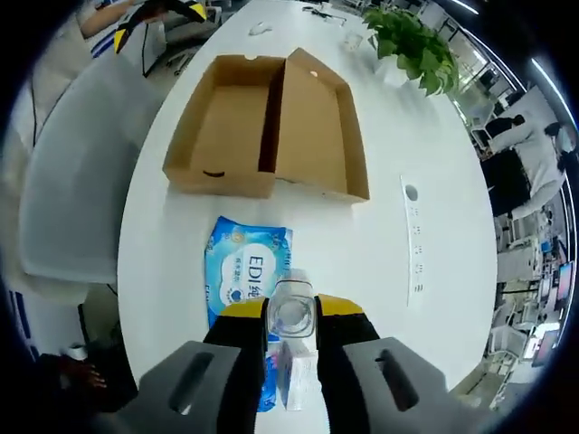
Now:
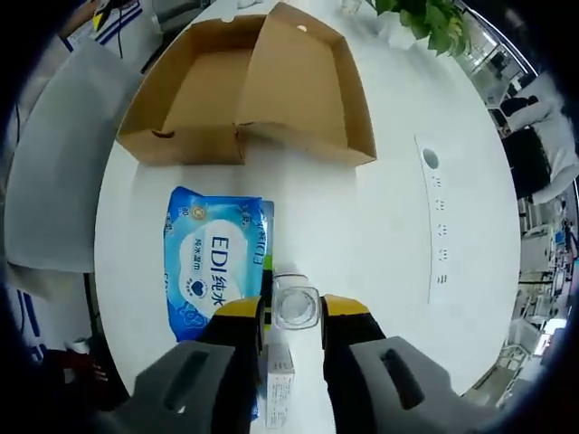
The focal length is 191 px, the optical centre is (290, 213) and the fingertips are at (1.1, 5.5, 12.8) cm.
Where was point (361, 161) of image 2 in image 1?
[357, 201]
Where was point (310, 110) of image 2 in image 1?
[322, 160]
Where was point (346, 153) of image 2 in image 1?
[347, 197]
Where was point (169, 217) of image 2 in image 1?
[212, 240]
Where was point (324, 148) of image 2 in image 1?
[333, 194]
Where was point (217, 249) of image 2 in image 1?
[254, 265]
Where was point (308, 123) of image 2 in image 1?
[320, 172]
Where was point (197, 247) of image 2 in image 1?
[237, 264]
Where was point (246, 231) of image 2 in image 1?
[276, 252]
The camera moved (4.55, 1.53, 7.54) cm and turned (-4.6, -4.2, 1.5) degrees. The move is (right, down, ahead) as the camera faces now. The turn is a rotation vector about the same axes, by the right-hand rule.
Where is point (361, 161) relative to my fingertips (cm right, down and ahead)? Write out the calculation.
In image 1: (357, 201)
Lens distortion: too large to triangulate
Depth ≈ 21.1 cm
Right of the camera ≈ 8.6 cm
Down from the camera ≈ -6.3 cm
Offset = (right, down, depth) − fingertips = (8.6, -6.3, 21.1) − (1.1, 5.5, 12.8) = (7.5, -11.8, 8.3) cm
Would closing now pinch that exact spot? no
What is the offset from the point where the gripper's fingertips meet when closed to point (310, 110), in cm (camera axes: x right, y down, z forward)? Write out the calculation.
In image 1: (322, 160)
Lens distortion: too large to triangulate
Depth ≈ 21.3 cm
Right of the camera ≈ 2.6 cm
Down from the camera ≈ -12.9 cm
Offset = (right, down, depth) − fingertips = (2.6, -12.9, 21.3) − (1.1, 5.5, 12.8) = (1.5, -18.4, 8.5) cm
Would closing now pinch that exact spot? no
